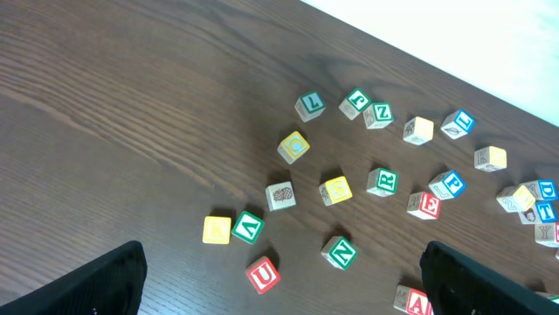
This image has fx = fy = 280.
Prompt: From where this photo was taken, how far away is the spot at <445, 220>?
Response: around 422 millimeters

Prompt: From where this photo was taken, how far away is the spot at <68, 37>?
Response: around 396 millimeters

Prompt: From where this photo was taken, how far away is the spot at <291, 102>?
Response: around 429 millimeters

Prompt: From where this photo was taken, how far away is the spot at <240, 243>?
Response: around 361 millimeters

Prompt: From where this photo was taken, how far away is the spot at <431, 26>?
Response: around 441 millimeters

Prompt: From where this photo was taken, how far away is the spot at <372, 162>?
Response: around 426 millimeters

